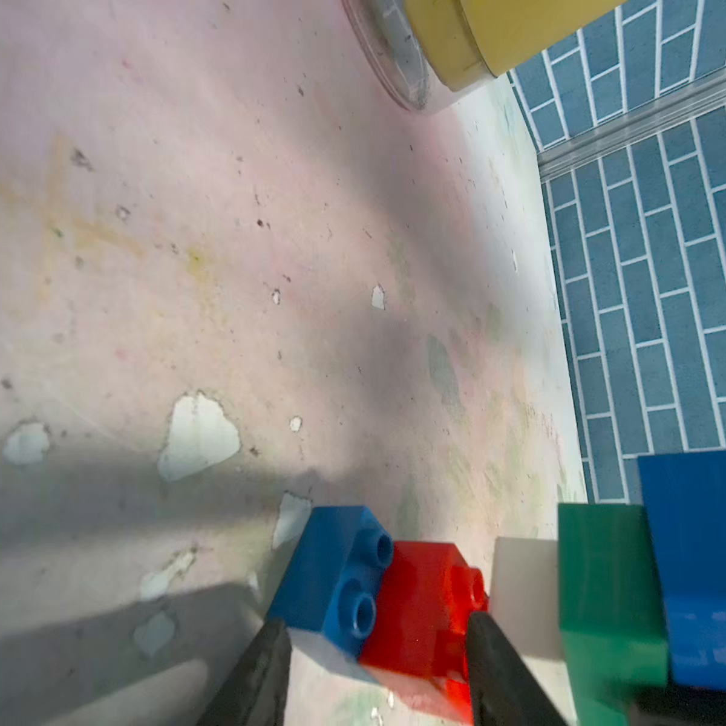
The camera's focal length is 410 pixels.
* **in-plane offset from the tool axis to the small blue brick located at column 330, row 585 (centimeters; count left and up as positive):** (+1, +1)
